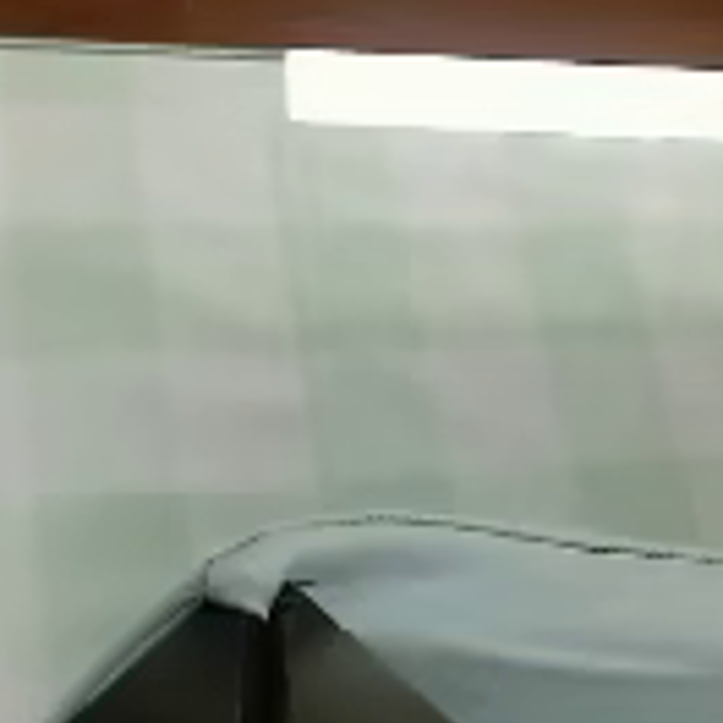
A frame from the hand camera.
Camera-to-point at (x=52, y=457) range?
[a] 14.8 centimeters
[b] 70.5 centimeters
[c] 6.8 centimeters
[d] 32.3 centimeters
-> d
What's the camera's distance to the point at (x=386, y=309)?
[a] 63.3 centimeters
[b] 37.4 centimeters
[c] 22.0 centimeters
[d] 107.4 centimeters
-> b
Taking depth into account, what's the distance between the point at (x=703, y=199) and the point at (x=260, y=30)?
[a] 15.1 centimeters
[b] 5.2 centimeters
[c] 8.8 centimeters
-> a
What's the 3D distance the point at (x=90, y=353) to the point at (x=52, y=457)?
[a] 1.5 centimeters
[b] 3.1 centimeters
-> b
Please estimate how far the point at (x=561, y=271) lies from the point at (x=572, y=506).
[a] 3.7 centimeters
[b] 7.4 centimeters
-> b
